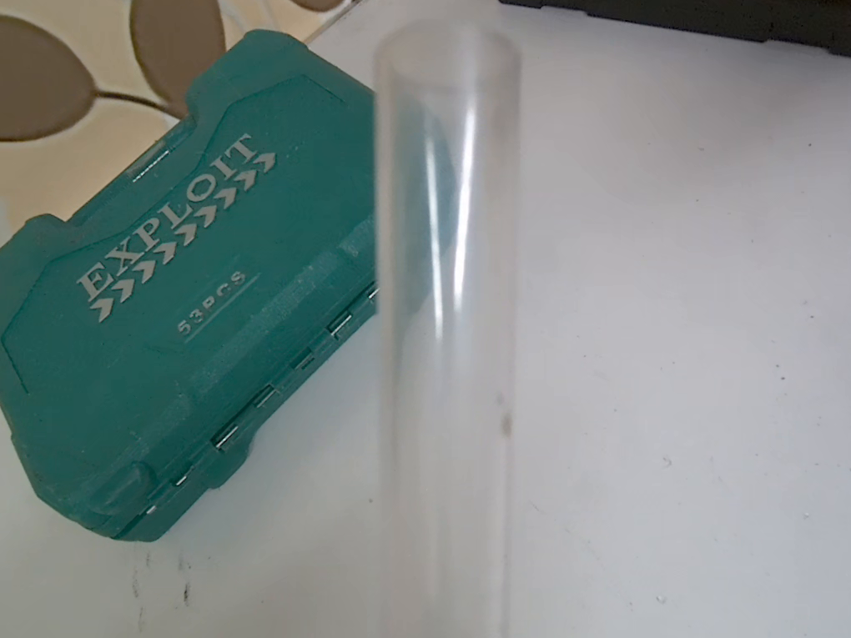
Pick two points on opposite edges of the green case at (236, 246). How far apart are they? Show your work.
Physical size ≈ 22.2 cm
Opposite edges: (16, 452), (374, 118)
Size in the image = √((374 - 16)² + (452 - 118)²) = 490 px
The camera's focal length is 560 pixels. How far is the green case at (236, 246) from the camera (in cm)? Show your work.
Depth = focal length · physical size / size in the image = 560 · 22.2 / 490 = 25.4 cm
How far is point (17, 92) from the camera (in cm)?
35.3
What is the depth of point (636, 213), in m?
0.29
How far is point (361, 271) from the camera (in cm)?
26.1
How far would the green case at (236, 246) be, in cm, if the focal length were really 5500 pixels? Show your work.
Depth = focal length · physical size / size in the image = 5500 · 22.2 / 490 = 249.2 cm
